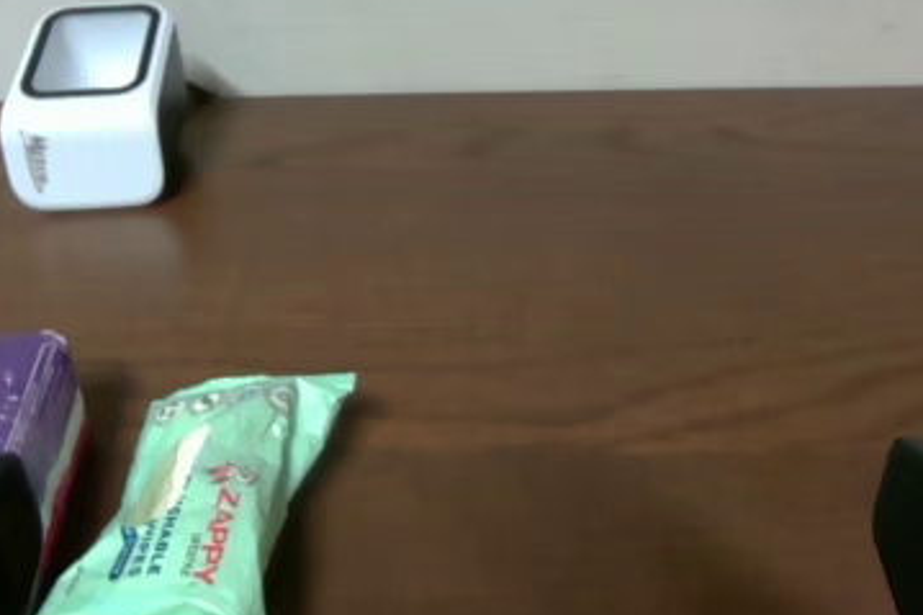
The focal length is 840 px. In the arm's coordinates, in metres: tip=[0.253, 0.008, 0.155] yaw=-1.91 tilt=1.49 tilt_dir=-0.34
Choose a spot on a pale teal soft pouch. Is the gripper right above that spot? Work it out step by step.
Pale teal soft pouch: pixel (150, 608)
Where the gripper would land: below the picture
Offset right in the picture ≈ -0.085 m
Offset up in the picture ≈ 0.077 m
Picture right, in the arm's axes = (cos(yaw), sin(yaw)) = (cos(-1.91), sin(-1.91)) = (-0.333, -0.943)
Picture up, in the arm's axes = (-sin(yaw), cos(yaw)) = (0.943, -0.333)
Move = offset right · picture right + offset up · picture up = -0.085 · (-0.333, -0.943) + 0.077 · (0.943, -0.333) = (0.101, 0.055) m
New position = tip + move = (0.253, 0.008) + (0.101, 0.055) = (0.354, 0.063) m
Distance to move = √(0.101² + 0.055²) = 0.115 m
Lined up (within 0.02 m)? 0.115 ≥ 0.02, so no
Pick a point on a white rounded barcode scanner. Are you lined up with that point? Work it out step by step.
White rounded barcode scanner: pixel (93, 96)
Where the gripper would land: below the picture
Offset right in the picture ≈ -0.195 m
Offset up in the picture ≈ 0.364 m
Picture right, in the arm's axes = (cos(yaw), sin(yaw)) = (cos(-1.91), sin(-1.91)) = (-0.333, -0.943)
Picture up, in the arm's axes = (-sin(yaw), cos(yaw)) = (0.943, -0.333)
Move = offset right · picture right + offset up · picture up = -0.195 · (-0.333, -0.943) + 0.364 · (0.943, -0.333) = (0.408, 0.063) m
New position = tip + move = (0.253, 0.008) + (0.408, 0.063) = (0.661, 0.071) m
Distance to move = √(0.408² + 0.063²) = 0.413 m
Lined up (within 0.02 m)? 0.413 ≥ 0.02, so no
